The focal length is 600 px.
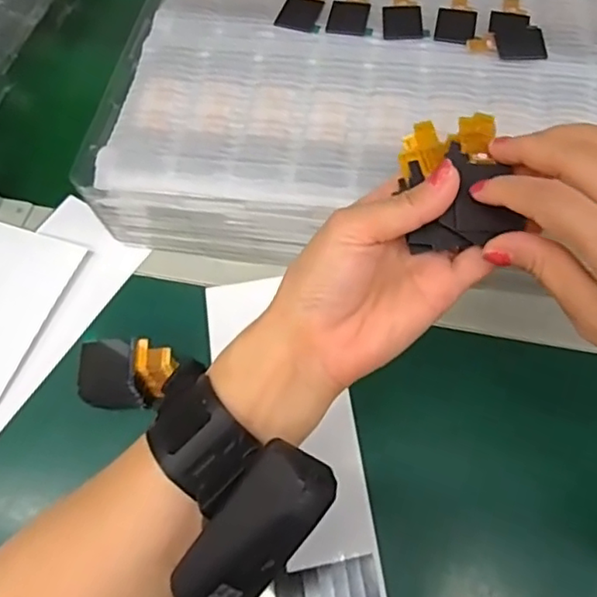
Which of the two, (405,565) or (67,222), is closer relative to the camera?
(67,222)

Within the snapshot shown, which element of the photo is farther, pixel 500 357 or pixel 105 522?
pixel 500 357

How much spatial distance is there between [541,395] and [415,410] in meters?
0.135

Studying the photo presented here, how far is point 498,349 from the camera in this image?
24.41 inches

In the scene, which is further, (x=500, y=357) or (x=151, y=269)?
(x=500, y=357)

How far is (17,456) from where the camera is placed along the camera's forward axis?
1.358ft

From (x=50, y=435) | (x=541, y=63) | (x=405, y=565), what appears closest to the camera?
(x=541, y=63)

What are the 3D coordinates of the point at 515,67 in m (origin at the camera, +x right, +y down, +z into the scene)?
(0.146, -0.154, 0.377)

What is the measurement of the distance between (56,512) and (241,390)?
0.312ft

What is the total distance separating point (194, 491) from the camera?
266 millimetres

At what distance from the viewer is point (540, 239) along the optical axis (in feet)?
0.795

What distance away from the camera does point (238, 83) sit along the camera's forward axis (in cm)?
40.1

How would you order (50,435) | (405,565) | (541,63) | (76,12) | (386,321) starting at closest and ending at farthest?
1. (386,321)
2. (541,63)
3. (50,435)
4. (76,12)
5. (405,565)

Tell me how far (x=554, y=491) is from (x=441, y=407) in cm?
13.6

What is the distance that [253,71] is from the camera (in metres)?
0.404

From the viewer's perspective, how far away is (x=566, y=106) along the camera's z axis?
36.1 cm

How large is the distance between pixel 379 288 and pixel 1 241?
0.321 m

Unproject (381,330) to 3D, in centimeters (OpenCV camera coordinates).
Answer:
(3.7, 1.4, 26.8)

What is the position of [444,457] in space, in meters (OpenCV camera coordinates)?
(0.155, 0.166, 0.640)

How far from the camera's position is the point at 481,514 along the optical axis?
0.608m

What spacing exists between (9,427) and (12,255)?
13.6 centimetres

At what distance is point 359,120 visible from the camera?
0.374m

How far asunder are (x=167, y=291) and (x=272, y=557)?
231mm
